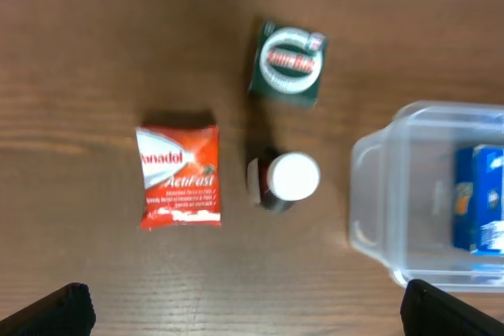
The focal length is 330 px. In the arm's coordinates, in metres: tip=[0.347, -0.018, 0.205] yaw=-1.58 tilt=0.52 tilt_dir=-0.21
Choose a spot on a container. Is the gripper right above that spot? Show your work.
Container: pixel (403, 155)
Spot straight below the gripper: (211, 230)
Offset right in the picture ≈ 0.127 m
Offset up in the picture ≈ 0.061 m
Picture right, in the arm's axes = (cos(yaw), sin(yaw)) = (cos(-1.58), sin(-1.58)) = (-0.009, -1.000)
Picture up, in the arm's axes = (-sin(yaw), cos(yaw)) = (1.000, -0.009)
Move = offset right × picture right + offset up × picture up = 0.127 × (-0.009, -1.000) + 0.061 × (1.000, -0.009) = (0.060, -0.128) m
New position = tip + move = (0.347, -0.018) + (0.060, -0.128) = (0.407, -0.146) m
Distance to move = √(0.060² + (-0.128)²) = 0.141 m
Lined up (within 0.02 m)? 0.141 ≥ 0.02, so no
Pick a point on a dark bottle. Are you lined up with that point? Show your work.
Dark bottle: pixel (282, 173)
Spot straight below the gripper: (211, 230)
Offset right in the picture ≈ 0.039 m
Offset up in the picture ≈ 0.045 m
Picture right, in the arm's axes = (cos(yaw), sin(yaw)) = (cos(-1.58), sin(-1.58)) = (-0.009, -1.000)
Picture up, in the arm's axes = (-sin(yaw), cos(yaw)) = (1.000, -0.009)
Move = offset right × picture right + offset up × picture up = 0.039 × (-0.009, -1.000) + 0.045 × (1.000, -0.009) = (0.045, -0.039) m
New position = tip + move = (0.347, -0.018) + (0.045, -0.039) = (0.392, -0.057) m
Distance to move = √(0.045² + (-0.039)²) = 0.060 m
Lined up (within 0.02 m)? 0.060 ≥ 0.02, so no
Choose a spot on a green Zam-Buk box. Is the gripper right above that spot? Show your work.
Green Zam-Buk box: pixel (291, 48)
Spot straight below the gripper: (211, 230)
Offset right in the picture ≈ 0.066 m
Offset up in the picture ≈ 0.165 m
Picture right, in the arm's axes = (cos(yaw), sin(yaw)) = (cos(-1.58), sin(-1.58)) = (-0.009, -1.000)
Picture up, in the arm's axes = (-sin(yaw), cos(yaw)) = (1.000, -0.009)
Move = offset right × picture right + offset up × picture up = 0.066 × (-0.009, -1.000) + 0.165 × (1.000, -0.009) = (0.164, -0.067) m
New position = tip + move = (0.347, -0.018) + (0.164, -0.067) = (0.511, -0.085) m
Distance to move = √(0.164² + (-0.067)²) = 0.177 m
Lined up (within 0.02 m)? 0.177 ≥ 0.02, so no
